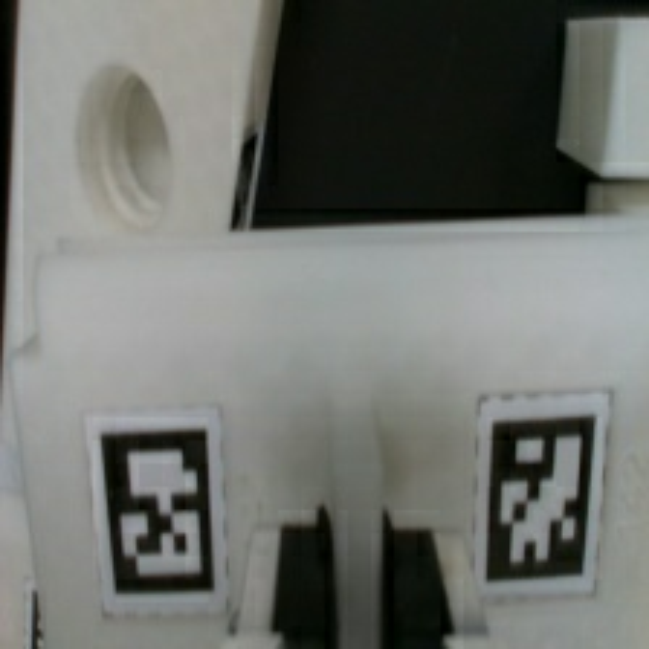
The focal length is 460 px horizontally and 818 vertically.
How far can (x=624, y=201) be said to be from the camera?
0.130 m

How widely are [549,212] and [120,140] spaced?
5.14 inches

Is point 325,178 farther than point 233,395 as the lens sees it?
Yes

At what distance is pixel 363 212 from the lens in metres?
0.147

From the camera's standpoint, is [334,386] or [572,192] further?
[572,192]

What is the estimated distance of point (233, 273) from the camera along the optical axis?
7.7cm

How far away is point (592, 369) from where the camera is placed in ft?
0.258

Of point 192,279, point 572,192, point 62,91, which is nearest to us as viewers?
point 192,279

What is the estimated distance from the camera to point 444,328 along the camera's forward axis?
0.078 meters

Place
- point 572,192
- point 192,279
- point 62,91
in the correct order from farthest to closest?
point 572,192 → point 62,91 → point 192,279

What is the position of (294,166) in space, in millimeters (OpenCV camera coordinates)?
(-11, -27, 146)

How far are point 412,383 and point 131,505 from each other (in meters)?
0.052

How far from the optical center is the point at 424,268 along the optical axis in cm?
7.6

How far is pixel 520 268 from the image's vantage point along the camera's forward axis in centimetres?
7.6

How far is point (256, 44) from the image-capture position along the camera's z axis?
4.43 inches

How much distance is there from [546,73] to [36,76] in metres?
0.139

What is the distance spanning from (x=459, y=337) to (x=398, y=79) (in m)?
0.074

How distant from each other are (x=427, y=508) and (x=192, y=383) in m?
0.044

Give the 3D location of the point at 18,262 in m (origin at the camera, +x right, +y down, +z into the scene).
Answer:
(-0.085, -0.009, 0.125)

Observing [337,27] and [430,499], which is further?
[337,27]

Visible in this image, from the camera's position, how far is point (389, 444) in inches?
3.18

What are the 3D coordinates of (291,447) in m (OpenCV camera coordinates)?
(-0.007, 0.013, 0.081)

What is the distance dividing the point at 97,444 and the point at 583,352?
3.34 inches
